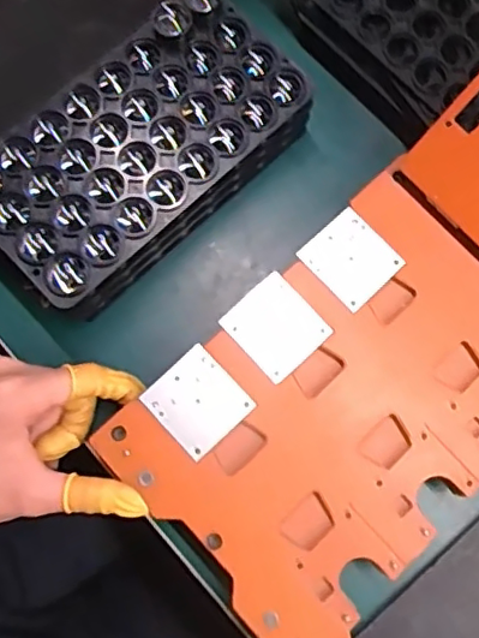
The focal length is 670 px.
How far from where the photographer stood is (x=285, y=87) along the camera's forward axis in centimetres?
38.7

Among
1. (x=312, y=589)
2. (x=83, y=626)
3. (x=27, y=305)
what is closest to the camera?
(x=312, y=589)

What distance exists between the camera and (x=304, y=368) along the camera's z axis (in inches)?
14.86

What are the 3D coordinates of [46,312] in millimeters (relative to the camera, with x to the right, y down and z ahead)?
(-118, -4, 417)

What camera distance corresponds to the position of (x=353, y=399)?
0.374m

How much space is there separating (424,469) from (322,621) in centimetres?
9.5

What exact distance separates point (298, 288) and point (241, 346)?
0.153ft

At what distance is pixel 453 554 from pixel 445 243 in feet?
0.587

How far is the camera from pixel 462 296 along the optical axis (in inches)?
15.19

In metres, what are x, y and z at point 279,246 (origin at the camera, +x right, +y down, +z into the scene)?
(0.026, -0.047, 0.430)

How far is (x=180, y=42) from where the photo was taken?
0.386 metres

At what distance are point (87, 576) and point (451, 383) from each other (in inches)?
13.29

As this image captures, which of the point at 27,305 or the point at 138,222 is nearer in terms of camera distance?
the point at 138,222

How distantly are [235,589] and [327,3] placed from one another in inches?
13.48

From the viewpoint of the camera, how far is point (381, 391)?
0.376 metres

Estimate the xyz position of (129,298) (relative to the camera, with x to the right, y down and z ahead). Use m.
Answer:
(-0.069, -0.013, 0.424)

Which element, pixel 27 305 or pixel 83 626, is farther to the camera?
pixel 83 626

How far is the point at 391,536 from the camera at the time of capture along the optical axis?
362mm

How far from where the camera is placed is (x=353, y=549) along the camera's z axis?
361mm

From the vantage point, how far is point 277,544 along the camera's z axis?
36.0cm

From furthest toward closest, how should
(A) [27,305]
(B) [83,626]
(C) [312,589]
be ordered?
(B) [83,626] > (A) [27,305] > (C) [312,589]

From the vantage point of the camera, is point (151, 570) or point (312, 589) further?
point (151, 570)

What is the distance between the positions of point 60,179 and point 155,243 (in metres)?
0.063
